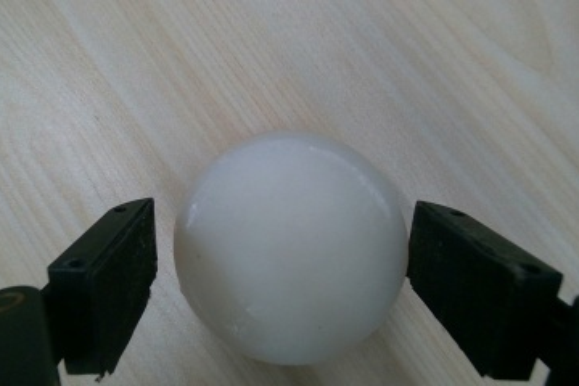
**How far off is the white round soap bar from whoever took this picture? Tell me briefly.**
Around 91 mm.

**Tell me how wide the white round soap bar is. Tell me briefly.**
Maybe 62 mm.

